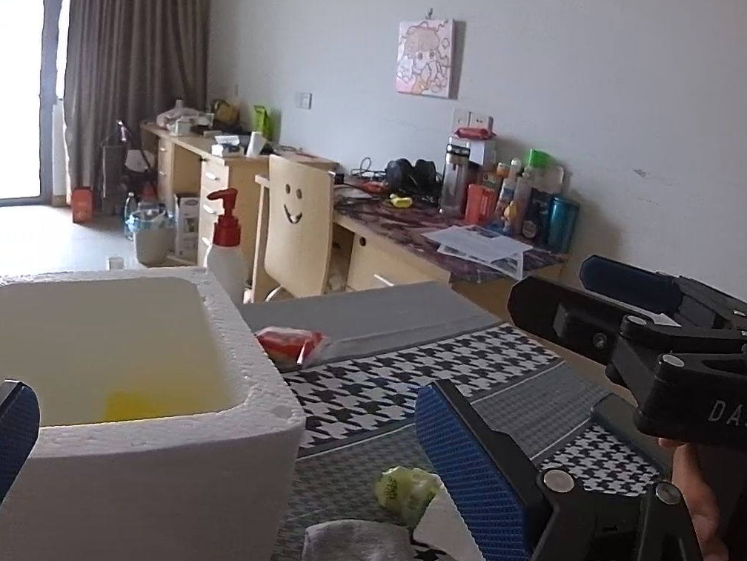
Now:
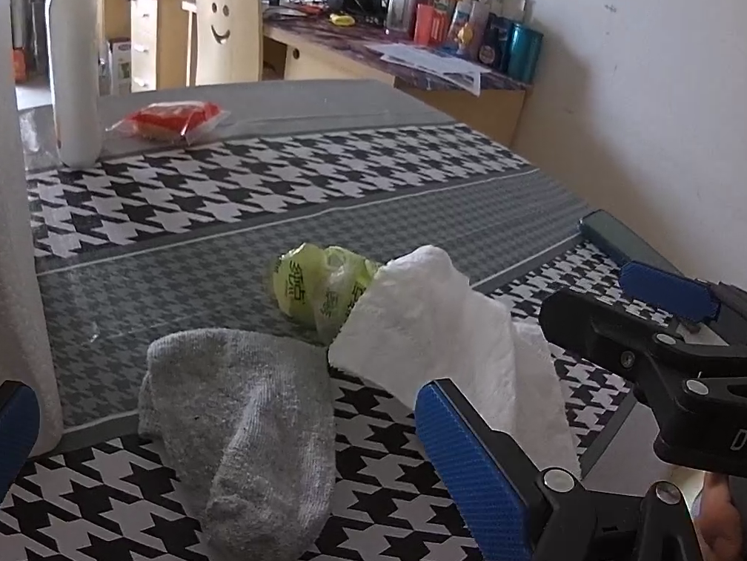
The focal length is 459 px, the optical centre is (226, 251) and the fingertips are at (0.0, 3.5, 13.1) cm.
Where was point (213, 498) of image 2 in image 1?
out of view
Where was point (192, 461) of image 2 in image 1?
out of view
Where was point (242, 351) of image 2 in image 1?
[364, 533]
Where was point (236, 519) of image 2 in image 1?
out of view
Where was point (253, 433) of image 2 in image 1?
out of view
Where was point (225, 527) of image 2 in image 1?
out of view
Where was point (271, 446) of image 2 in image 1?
out of view
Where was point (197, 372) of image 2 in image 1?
[338, 546]
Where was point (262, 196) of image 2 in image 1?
[360, 415]
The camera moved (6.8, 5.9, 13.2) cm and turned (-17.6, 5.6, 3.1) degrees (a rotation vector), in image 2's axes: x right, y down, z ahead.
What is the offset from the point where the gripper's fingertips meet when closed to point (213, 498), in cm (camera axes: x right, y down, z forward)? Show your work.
Match in image 1: out of view, so can't triangulate
Estimated depth ~ 12.6 cm
Right of the camera ~ -0.4 cm
Down from the camera ~ 7.6 cm
From the fingertips = (right, down, depth) - fingertips = (-0.4, 7.6, 12.6) - (0.0, 3.5, 13.1) = (-0.4, 4.1, -0.5) cm
Between the fingers? no
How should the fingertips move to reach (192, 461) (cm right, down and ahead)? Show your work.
Match in image 1: out of view, so can't triangulate
Estimated depth ~ 15.2 cm
Right of the camera ~ -1.2 cm
Down from the camera ~ 7.5 cm
From the fingertips = (right, down, depth) - fingertips = (-1.2, 7.5, 15.2) - (0.0, 3.5, 13.1) = (-1.2, 4.0, 2.1) cm
Between the fingers? no
